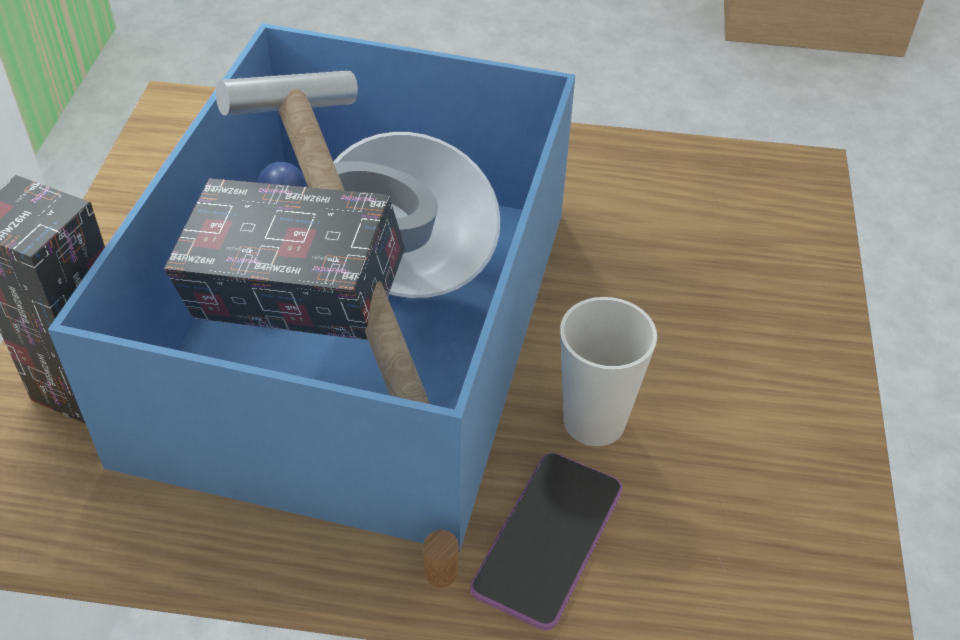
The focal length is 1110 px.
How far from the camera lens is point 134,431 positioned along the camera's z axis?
0.848 m

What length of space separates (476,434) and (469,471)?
0.093 ft

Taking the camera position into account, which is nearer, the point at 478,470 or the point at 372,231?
the point at 372,231

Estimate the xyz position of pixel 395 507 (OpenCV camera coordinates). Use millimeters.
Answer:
(-64, 141, 834)

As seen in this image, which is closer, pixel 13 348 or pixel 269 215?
pixel 269 215

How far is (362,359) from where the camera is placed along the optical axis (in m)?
0.983

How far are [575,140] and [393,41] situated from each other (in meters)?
1.892

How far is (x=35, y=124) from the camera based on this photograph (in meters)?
2.610

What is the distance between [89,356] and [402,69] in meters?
0.410

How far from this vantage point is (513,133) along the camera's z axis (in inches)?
41.43

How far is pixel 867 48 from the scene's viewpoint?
296.8cm

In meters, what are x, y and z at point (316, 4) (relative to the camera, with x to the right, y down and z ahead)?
(-0.456, -0.881, 3.093)

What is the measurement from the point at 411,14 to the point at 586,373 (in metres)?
2.406

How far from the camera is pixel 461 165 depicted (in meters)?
1.003

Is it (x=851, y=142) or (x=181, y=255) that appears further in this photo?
(x=851, y=142)

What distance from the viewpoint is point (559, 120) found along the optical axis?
949 millimetres

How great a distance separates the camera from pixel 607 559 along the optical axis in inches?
33.69
